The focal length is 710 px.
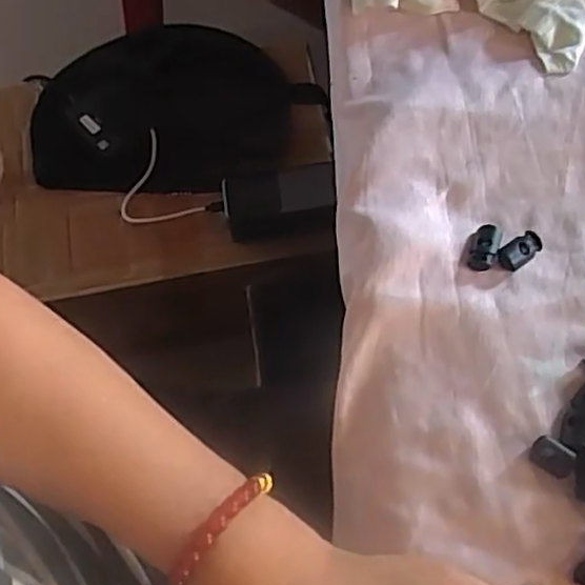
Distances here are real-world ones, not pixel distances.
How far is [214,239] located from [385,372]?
1.255 ft

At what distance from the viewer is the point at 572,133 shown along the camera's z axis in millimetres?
423

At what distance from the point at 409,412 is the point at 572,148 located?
0.632 ft

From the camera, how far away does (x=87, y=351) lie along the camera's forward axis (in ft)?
1.09

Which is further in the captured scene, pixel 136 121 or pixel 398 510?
pixel 136 121

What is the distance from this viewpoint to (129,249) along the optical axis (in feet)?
2.38

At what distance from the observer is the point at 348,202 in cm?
41.1

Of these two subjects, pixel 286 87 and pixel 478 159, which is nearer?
pixel 478 159

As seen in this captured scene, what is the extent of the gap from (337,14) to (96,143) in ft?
1.23

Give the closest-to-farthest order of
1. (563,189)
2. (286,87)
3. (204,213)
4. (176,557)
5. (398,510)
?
(176,557) < (398,510) < (563,189) < (204,213) < (286,87)

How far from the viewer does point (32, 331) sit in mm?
322

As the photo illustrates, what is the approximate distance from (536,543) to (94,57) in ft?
2.21

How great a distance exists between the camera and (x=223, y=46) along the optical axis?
0.81 m

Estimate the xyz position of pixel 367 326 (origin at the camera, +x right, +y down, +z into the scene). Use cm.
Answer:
(4.1, 1.8, 38.2)

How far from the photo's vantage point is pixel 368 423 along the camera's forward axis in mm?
377

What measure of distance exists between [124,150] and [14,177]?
0.12m

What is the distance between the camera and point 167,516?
0.985ft

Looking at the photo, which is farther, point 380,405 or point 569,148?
point 569,148

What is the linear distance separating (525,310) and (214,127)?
48.1cm

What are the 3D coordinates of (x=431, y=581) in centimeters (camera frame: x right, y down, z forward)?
(5.9, 12.1, 30.4)

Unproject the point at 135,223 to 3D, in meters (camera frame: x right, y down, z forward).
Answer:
(-0.161, -0.071, 0.728)

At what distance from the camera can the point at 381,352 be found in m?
0.38

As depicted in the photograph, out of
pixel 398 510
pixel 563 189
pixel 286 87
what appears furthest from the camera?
pixel 286 87
